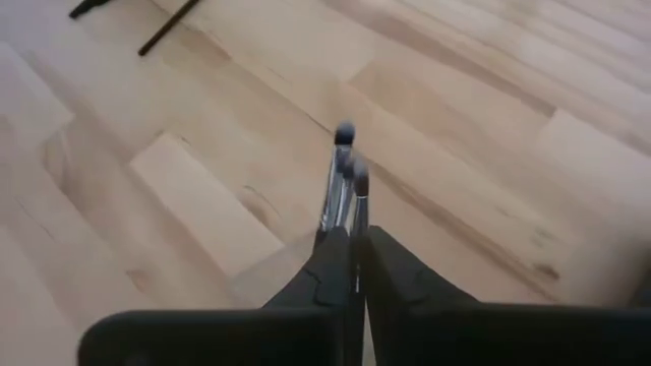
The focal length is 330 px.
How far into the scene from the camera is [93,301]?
0.762 feet

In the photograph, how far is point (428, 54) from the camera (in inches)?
11.87

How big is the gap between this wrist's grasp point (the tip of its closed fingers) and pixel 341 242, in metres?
0.020

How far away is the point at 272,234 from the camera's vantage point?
24.3 centimetres

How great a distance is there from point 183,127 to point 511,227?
27.3cm

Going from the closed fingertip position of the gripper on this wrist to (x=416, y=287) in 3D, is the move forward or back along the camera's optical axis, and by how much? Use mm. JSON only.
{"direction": "back", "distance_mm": 43}

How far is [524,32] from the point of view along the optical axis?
30.5 centimetres

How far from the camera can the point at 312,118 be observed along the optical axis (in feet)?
0.925

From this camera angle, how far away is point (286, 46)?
0.317 meters

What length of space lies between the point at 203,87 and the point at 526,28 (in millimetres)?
306

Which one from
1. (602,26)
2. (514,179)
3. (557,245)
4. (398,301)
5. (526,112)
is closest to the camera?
(398,301)

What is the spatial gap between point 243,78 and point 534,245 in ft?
0.893

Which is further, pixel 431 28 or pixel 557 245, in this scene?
pixel 431 28

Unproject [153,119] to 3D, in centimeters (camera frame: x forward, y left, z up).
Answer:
(29.3, 15.1, 5.8)

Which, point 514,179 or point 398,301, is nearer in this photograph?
point 398,301

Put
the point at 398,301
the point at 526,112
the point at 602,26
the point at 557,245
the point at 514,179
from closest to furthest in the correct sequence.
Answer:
the point at 398,301, the point at 557,245, the point at 514,179, the point at 526,112, the point at 602,26

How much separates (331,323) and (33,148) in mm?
364

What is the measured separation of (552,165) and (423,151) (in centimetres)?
9.7

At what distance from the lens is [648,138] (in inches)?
9.98

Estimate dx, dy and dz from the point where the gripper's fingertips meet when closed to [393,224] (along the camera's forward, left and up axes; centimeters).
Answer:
(13.1, -4.0, -1.0)

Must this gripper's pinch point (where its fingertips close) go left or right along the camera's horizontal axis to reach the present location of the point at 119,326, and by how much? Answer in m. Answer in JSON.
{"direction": "left", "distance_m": 0.032}

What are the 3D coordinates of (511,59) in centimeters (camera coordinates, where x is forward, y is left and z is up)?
(29.3, -16.9, 11.2)

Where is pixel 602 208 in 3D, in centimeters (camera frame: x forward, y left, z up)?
(23.4, -20.0, -1.8)

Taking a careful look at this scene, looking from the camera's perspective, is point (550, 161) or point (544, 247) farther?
point (550, 161)

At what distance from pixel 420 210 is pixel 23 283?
0.297 meters

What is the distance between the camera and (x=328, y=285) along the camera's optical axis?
66 mm

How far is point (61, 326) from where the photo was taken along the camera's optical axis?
22.7 cm
